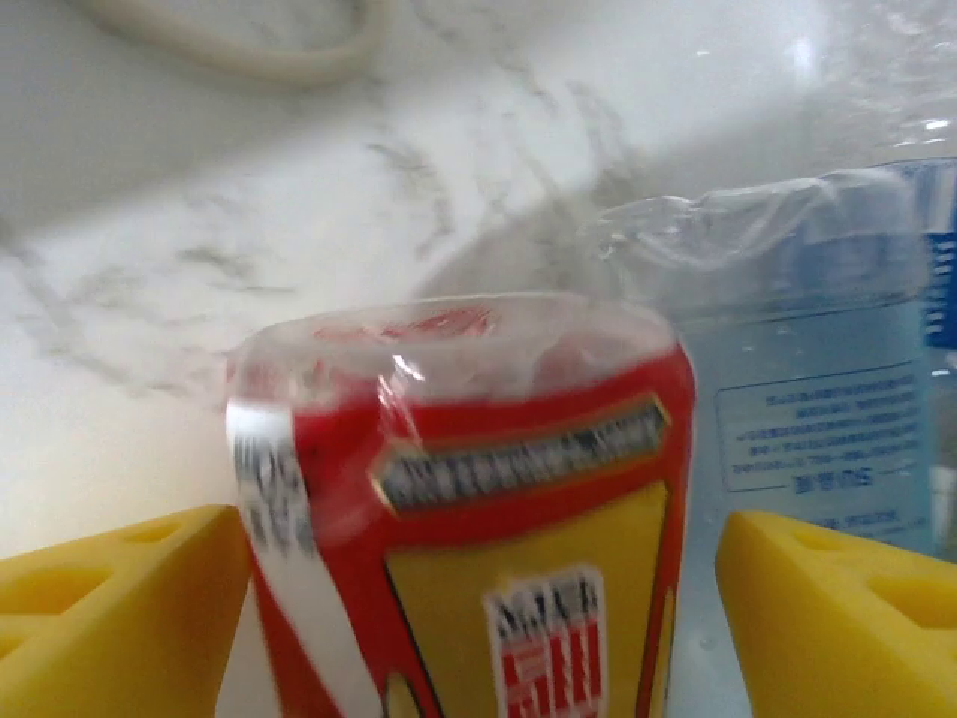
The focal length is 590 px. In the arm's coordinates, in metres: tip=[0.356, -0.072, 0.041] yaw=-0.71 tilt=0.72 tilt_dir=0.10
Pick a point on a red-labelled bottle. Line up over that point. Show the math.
Red-labelled bottle: pixel (465, 448)
Where the gripper would land: (482, 539)
Gap right in the picture ≈ -0.019 m
Gap up in the picture ≈ 0.021 m
Picture right, in the arm's axes = (cos(yaw), sin(yaw)) = (cos(-0.71), sin(-0.71)) = (0.758, -0.652)
Picture up, in the arm's axes = (-sin(yaw), cos(yaw)) = (0.652, 0.758)
Move = gap right × picture right + gap up × picture up = -0.019 × (0.758, -0.652) + 0.021 × (0.652, 0.758) = (-0.001, 0.028) m
Goal = tip + move = (0.356, -0.072) + (-0.001, 0.028) = (0.355, -0.044) m
Distance to move = √((-0.001)² + 0.028²) = 0.028 m
Lined up before moving (within 0.02 m)? 0.028 ≥ 0.02, so no
